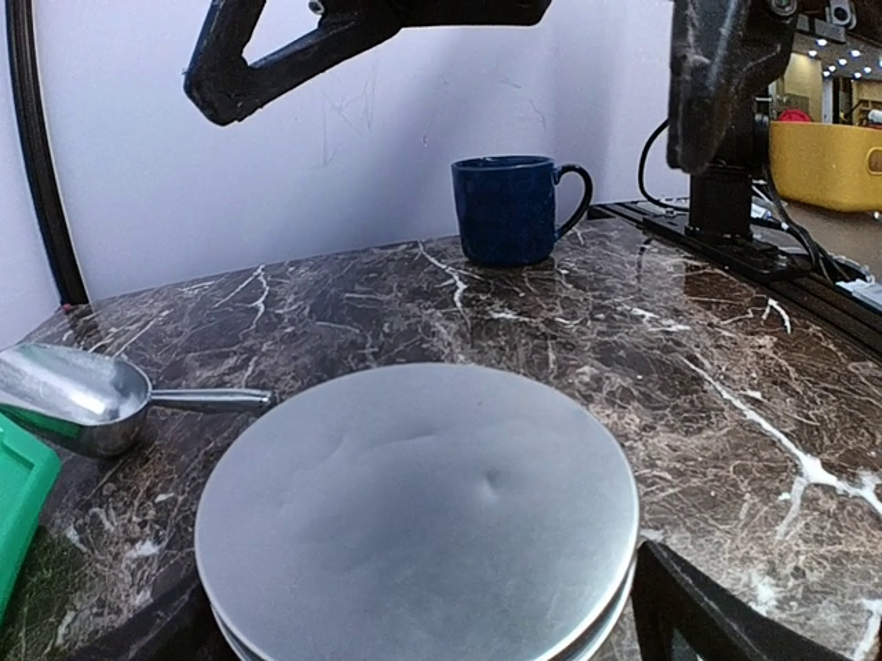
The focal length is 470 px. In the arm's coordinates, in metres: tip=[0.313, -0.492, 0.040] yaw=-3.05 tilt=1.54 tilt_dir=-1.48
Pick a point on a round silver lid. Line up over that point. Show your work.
Round silver lid: at (415, 512)
Spot straight below the gripper: (441, 582)
Offset right in the image ≈ -0.002 m
Offset up in the image ≈ -0.007 m (measured parallel to the ground, though from here the point appears above the landing spot)
Image right, in the arm's axes = (cos(yaw), sin(yaw)) = (cos(-3.05), sin(-3.05)) = (-0.996, -0.091)
Image up, in the arm's axes = (-sin(yaw), cos(yaw)) = (0.091, -0.996)
Move = offset right × image right + offset up × image up = -0.002 × (-0.996, -0.091) + (-0.007) × (0.091, -0.996) = (0.001, 0.007) m
New position = tip + move = (0.313, -0.492) + (0.001, 0.007) = (0.314, -0.485) m
Distance to move = √(0.001² + 0.007²) = 0.007 m
Already lined up (within 0.02 m)? 0.007 < 0.02, so yes
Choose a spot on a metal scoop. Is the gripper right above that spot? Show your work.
Metal scoop: at (84, 400)
Spot straight below the gripper: (441, 582)
Offset right in the image ≈ -0.180 m
Offset up in the image ≈ 0.100 m
Image right, in the arm's axes = (cos(yaw), sin(yaw)) = (cos(-3.05), sin(-3.05)) = (-0.996, -0.091)
Image up, in the arm's axes = (-sin(yaw), cos(yaw)) = (0.091, -0.996)
Move = offset right × image right + offset up × image up = -0.180 × (-0.996, -0.091) + 0.100 × (0.091, -0.996) = (0.188, -0.083) m
New position = tip + move = (0.313, -0.492) + (0.188, -0.083) = (0.501, -0.575) m
Distance to move = √(0.188² + (-0.083)²) = 0.206 m
Lined up (within 0.02 m)? 0.206 ≥ 0.02, so no
